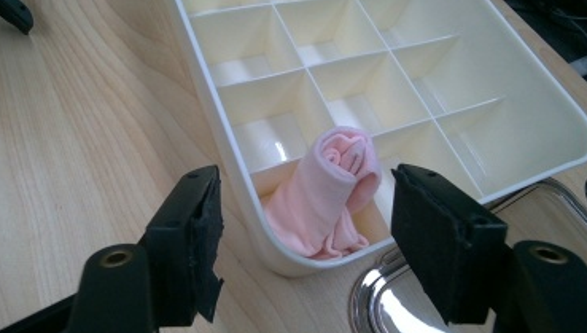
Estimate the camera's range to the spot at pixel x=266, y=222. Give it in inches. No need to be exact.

6 in

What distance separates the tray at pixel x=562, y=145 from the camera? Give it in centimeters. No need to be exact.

20 cm

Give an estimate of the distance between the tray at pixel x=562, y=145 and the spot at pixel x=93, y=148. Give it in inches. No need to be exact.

11 in

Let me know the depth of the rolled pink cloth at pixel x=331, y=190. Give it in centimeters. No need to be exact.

17 cm

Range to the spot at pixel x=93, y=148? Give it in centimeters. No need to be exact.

22 cm

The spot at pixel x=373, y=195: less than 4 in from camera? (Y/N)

N

